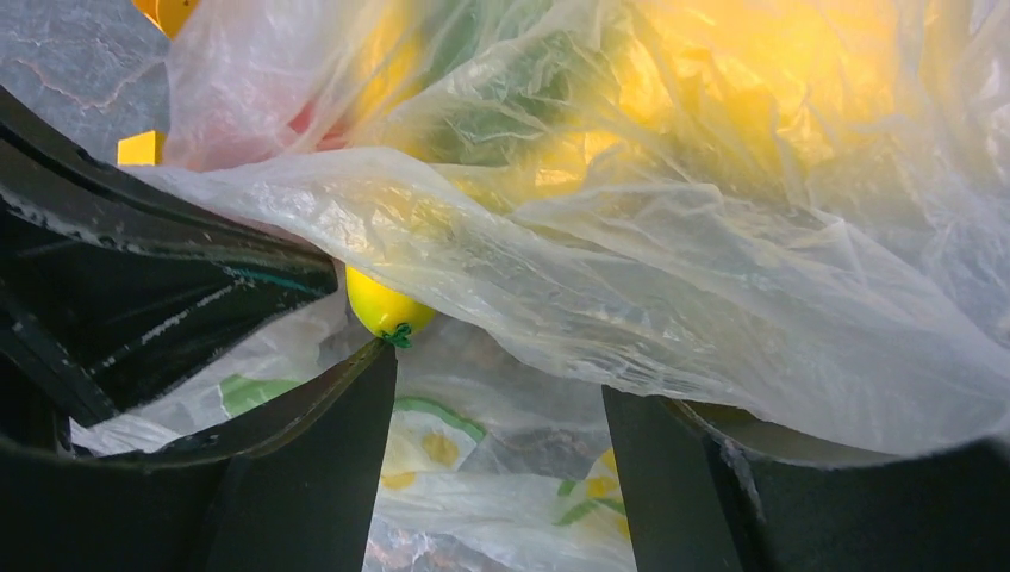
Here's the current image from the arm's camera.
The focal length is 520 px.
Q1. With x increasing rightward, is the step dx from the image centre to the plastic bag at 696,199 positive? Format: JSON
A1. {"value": "yes"}

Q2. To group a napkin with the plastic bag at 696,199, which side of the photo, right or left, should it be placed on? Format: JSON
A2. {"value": "right"}

